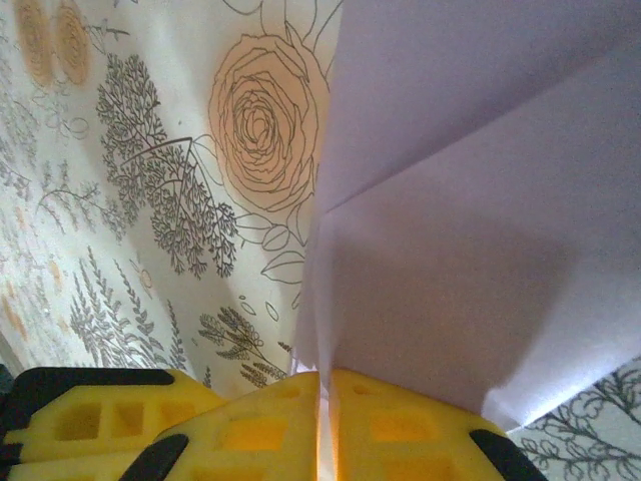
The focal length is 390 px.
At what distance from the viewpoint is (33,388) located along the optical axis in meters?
0.100

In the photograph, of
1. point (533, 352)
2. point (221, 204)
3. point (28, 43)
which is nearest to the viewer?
point (533, 352)

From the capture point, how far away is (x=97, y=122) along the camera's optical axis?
14.5 cm

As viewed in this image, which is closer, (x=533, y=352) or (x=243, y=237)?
(x=533, y=352)

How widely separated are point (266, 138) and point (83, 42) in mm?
98

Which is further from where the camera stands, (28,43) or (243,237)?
(28,43)

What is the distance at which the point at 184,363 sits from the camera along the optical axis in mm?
147

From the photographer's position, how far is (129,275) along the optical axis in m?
0.160

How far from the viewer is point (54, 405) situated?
9.8 centimetres

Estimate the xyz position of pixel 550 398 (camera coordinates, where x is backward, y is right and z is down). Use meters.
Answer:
(-0.060, 0.035, 0.025)

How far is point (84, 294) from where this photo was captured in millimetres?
208

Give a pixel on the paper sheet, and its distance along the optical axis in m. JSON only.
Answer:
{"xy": [471, 261], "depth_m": 0.064}

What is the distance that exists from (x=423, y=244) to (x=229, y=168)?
5.5 centimetres

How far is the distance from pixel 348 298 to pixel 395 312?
1.1 cm

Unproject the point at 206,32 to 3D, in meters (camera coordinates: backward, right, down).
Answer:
(-0.093, -0.028, -0.050)

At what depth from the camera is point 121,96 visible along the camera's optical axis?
0.128 m

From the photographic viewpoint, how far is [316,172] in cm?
8.2
